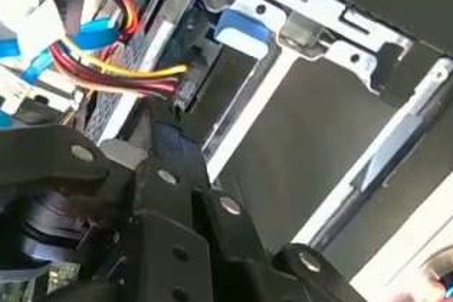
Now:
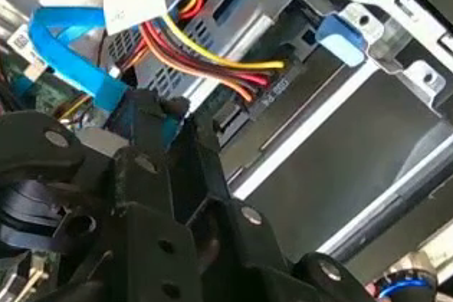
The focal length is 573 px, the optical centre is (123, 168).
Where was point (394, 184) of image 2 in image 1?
[347, 175]
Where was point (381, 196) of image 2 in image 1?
[337, 188]
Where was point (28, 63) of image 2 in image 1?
[3, 99]
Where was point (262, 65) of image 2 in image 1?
[167, 71]
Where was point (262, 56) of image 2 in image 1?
[170, 62]
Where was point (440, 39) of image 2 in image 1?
[342, 16]
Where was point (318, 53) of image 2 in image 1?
[227, 51]
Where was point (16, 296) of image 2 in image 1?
out of view
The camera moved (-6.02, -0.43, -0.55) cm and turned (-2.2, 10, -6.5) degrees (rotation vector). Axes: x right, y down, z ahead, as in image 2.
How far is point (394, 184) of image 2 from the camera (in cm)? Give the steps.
In image 1: (347, 175)
Lens distortion: small
With the camera's turn undone = (347, 175) rotated by (2.2, -10, 6.5) degrees = (237, 172)
Parallax in x = 237 − 394 = -157 px
Pixels from centre = 237 − 123 = 114 px
Depth = (focal length × move right − pixels from centre × move ahead) / parallax = (573 × (-6.02) − 114 × (-0.55)) / (-157) = (-3449.46 − (-62.7)) / (-157) = -3386.76 / (-157) = 21.6 cm
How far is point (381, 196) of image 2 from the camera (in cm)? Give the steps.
In image 1: (337, 188)
Lens distortion: small
With the camera's turn undone = (337, 188) rotated by (2.2, -10, 6.5) degrees = (227, 183)
Parallax in x = 227 − 381 = -154 px
Pixels from centre = 227 − 123 = 104 px
Depth = (focal length × move right − pixels from centre × move ahead) / parallax = (573 × (-6.02) − 104 × (-0.55)) / (-154) = (-3449.46 − (-57.2)) / (-154) = -3392.26 / (-154) = 22.0 cm
